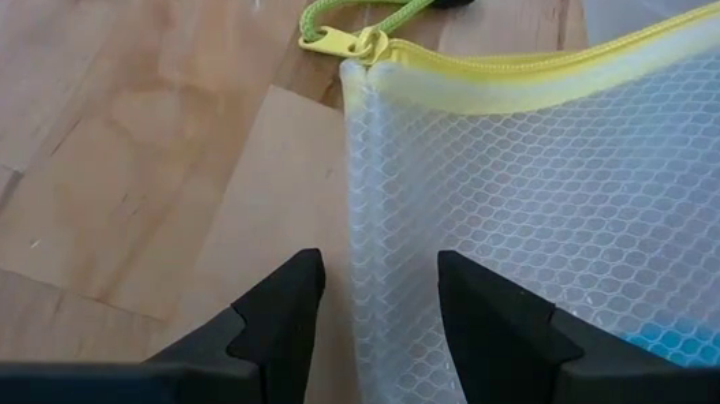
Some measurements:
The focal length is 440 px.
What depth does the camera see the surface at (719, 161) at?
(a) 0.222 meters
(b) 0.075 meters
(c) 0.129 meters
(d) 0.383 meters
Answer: c
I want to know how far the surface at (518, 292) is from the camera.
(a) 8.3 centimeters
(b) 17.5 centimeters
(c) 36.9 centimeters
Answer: a
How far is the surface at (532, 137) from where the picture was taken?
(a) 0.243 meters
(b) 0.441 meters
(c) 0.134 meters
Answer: c
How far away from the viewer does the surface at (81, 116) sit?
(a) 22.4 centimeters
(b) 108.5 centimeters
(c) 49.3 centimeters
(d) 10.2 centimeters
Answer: d
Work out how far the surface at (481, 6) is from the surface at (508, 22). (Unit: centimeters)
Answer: 1.1 centimeters.
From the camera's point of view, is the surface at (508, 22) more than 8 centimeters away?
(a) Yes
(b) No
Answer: a
